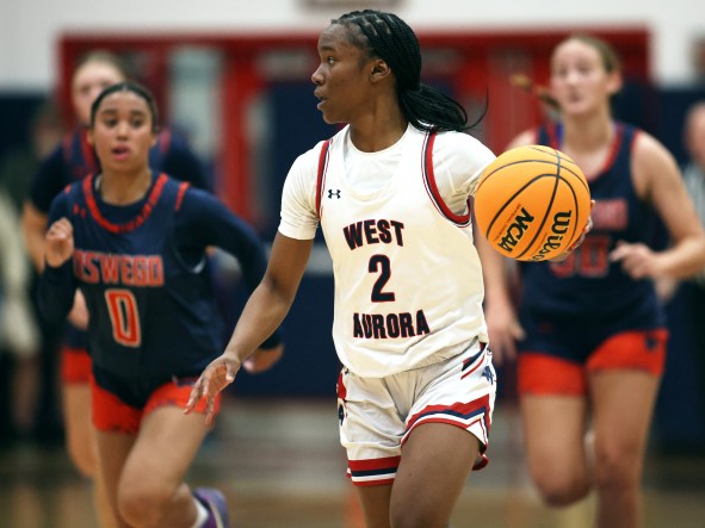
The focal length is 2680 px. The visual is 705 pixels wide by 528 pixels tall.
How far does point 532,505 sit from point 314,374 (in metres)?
6.47

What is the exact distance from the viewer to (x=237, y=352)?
28.9 feet

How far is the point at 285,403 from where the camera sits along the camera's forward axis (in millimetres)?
22986

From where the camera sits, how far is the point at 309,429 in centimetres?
2295

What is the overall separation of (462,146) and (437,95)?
383mm

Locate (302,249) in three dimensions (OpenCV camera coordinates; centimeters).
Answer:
(-17, -5, 912)

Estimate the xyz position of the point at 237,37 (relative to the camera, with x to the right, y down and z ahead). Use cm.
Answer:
(-96, -190, 2249)

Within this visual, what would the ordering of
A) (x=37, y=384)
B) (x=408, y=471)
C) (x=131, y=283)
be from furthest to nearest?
(x=37, y=384) → (x=131, y=283) → (x=408, y=471)

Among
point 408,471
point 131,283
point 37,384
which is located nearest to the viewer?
point 408,471

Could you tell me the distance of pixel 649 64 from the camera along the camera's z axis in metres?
21.5

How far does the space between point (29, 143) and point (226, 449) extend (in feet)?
10.1

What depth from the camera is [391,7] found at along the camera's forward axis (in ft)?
72.2

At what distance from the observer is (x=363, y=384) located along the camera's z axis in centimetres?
888

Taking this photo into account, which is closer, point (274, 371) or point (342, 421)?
point (342, 421)

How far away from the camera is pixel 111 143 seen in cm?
1057

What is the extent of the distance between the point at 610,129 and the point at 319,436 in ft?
35.4

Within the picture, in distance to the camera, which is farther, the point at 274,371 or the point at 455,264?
the point at 274,371

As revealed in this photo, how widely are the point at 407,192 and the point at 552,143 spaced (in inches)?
138

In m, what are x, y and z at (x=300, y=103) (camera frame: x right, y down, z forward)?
(-0.45, -1.37, 22.81)

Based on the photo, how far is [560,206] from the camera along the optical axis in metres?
8.64

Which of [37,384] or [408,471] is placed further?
[37,384]

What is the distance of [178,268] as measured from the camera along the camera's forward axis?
1046 centimetres

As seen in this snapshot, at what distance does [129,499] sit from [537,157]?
2228 mm
